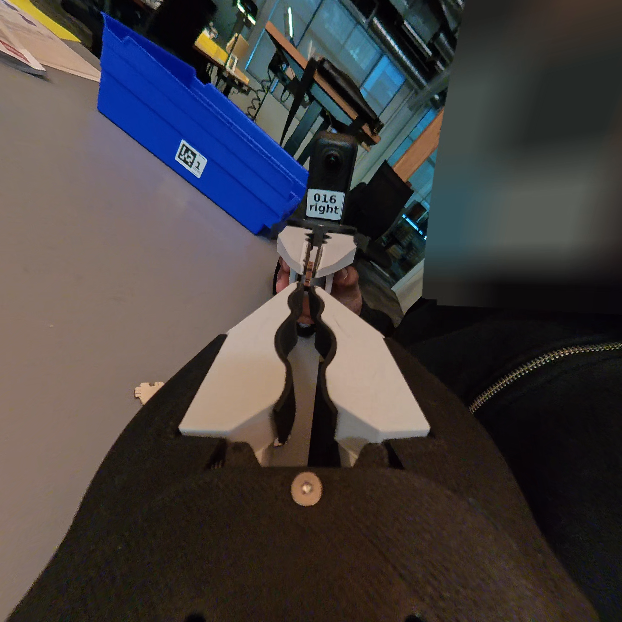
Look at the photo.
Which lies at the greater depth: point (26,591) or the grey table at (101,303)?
the grey table at (101,303)
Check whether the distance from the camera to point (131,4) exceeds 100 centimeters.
yes
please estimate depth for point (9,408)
11.9 centimeters
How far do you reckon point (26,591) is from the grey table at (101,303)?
14.4 centimeters
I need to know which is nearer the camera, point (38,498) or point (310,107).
point (38,498)
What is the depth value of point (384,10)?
439.2 centimeters
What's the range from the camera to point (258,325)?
10.1 centimeters
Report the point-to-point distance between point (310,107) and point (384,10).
509.0 centimeters
